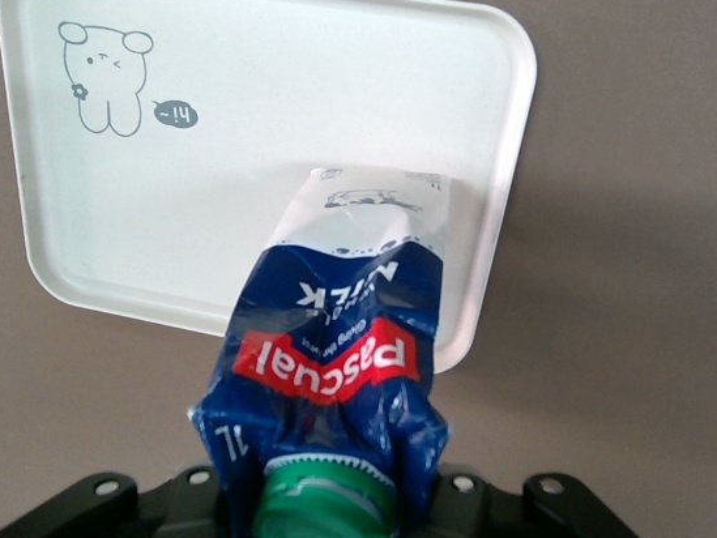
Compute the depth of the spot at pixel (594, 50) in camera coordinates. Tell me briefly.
257 millimeters or so.
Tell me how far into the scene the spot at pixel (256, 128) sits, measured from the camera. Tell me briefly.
Depth: 303 millimeters.
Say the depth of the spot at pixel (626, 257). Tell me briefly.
292 millimeters, roughly.
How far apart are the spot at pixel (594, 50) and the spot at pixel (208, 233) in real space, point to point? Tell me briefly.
approx 251 millimeters
